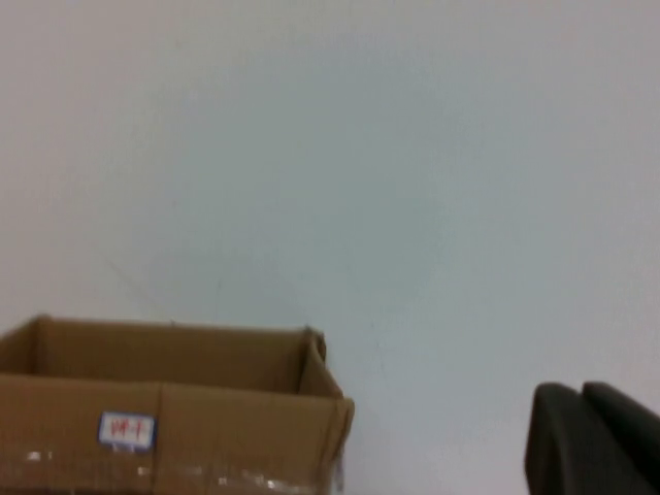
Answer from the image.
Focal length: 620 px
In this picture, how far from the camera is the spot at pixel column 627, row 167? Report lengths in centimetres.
I'd estimate 53.7 cm.
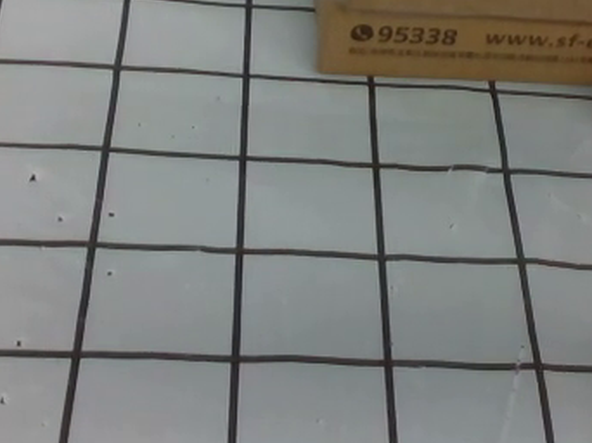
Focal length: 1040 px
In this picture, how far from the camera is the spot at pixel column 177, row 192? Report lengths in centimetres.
I'd estimate 36.7 cm.
